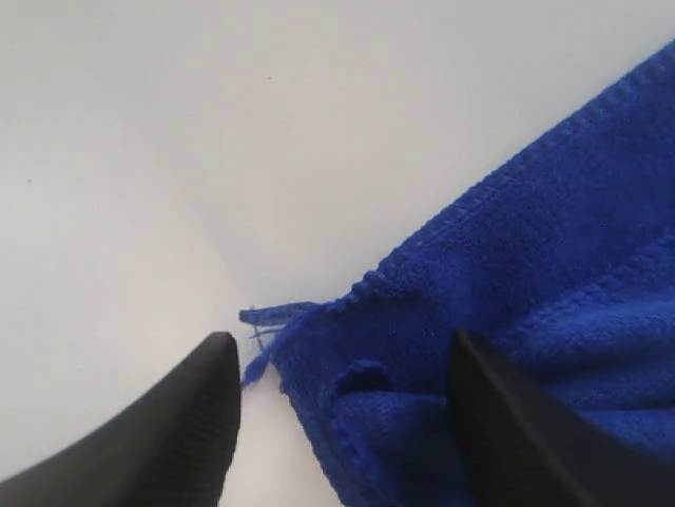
How far does point (x=371, y=77) lie from the point of view of this shot? Roughly is fine. Point (x=371, y=77) sits about 15 cm away.
How far does point (x=23, y=233) lie from the point of view of this shot? Roughly is fine. Point (x=23, y=233) sits about 16 cm away.
How far does point (x=308, y=258) lie from the point of view of this shot? Roughly is fine. Point (x=308, y=258) sits about 15 cm away.
How far does point (x=272, y=393) lie from the point of view of this shot? Roughly is fine. Point (x=272, y=393) sits about 15 cm away.
How far does point (x=670, y=198) lie from the point of view of this shot? Roughly is fine. Point (x=670, y=198) sits about 14 cm away.
How far does point (x=238, y=189) lie from the point of view of this shot? Roughly is fine. Point (x=238, y=189) sits about 15 cm away.
